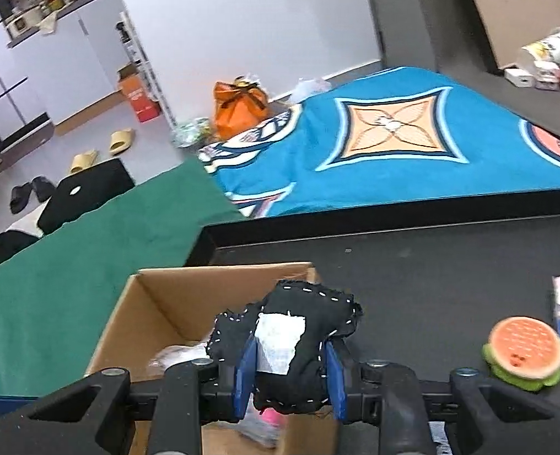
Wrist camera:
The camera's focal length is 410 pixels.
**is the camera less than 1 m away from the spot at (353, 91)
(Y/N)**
Y

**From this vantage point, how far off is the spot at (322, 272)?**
The camera is 0.401 m from the spot at (322, 272).

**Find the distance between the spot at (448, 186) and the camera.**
0.439 m, roughly.

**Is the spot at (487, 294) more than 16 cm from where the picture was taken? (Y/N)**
Y

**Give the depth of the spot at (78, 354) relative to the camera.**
The camera is 0.423 m from the spot at (78, 354).

